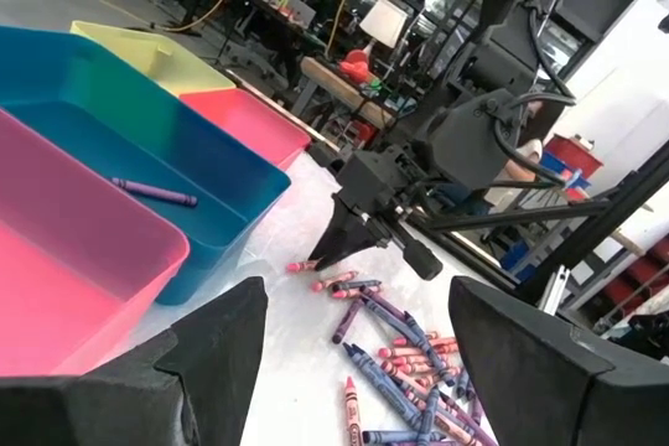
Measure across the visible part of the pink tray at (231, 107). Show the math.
Actual span: about 15.4 cm
Opposite edges: (207, 91), (297, 154)
Span in the image = sqrt((297 - 207)^2 + (154 - 91)^2) = 110 px
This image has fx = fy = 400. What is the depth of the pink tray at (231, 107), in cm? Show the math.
Distance from the camera = focal length * actual span / span in the image = 400 * 15.4 / 110 = 56.0 cm
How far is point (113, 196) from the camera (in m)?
0.239
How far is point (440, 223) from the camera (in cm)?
78.2
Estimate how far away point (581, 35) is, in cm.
482.2
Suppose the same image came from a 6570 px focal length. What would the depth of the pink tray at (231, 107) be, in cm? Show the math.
Distance from the camera = focal length * actual span / span in the image = 6570 * 15.4 / 110 = 919.8 cm
